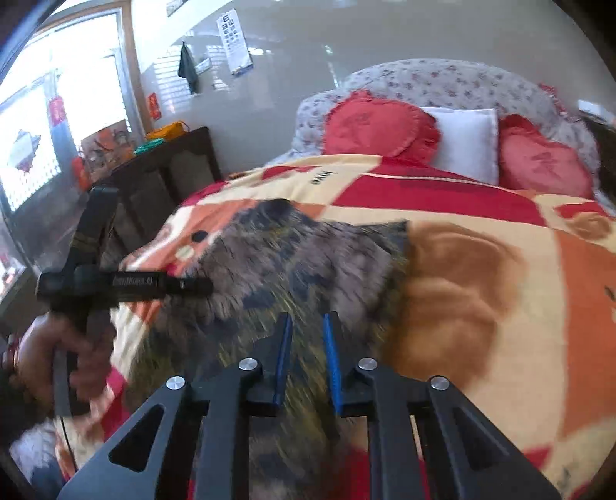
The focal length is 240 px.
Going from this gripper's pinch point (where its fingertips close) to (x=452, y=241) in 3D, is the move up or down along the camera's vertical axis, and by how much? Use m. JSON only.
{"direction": "up", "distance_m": 0.052}

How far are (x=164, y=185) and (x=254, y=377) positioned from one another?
250.1cm

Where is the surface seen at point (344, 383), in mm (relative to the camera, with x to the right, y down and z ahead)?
(13, 45, 76)

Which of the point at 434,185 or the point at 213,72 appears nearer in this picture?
the point at 434,185

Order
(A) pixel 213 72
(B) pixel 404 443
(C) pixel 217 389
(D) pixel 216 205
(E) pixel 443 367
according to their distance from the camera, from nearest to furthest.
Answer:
(B) pixel 404 443 < (C) pixel 217 389 < (E) pixel 443 367 < (D) pixel 216 205 < (A) pixel 213 72

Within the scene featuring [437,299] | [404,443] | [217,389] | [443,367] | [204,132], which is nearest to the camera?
[404,443]

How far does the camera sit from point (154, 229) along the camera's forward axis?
6.505ft

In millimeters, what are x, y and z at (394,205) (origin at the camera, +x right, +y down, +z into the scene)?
(108, -67, 281)

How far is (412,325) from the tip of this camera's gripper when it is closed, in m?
0.10

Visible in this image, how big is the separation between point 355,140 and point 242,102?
1068mm

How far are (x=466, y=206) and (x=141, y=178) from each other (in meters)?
1.66

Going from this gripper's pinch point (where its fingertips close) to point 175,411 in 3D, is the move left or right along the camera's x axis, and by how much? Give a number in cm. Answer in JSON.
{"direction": "left", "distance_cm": 4.2}

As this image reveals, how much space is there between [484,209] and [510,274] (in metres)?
0.12

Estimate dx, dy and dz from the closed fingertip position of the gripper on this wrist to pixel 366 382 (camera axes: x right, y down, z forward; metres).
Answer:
(0.020, 0.008, -0.054)

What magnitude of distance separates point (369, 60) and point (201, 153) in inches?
53.45

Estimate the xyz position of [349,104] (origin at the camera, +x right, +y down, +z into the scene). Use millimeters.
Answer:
(146, -552, 712)

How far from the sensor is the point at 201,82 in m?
1.26

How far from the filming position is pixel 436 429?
5.0cm

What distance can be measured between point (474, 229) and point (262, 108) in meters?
1.43

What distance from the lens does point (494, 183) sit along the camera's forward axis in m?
0.52

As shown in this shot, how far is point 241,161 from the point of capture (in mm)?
1575

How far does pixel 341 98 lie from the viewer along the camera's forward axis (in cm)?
77.6

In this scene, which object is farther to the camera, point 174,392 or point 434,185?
point 434,185

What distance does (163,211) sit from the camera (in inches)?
79.75

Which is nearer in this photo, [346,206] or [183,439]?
[183,439]

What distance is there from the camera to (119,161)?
1333 mm

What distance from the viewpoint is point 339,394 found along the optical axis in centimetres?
7.1
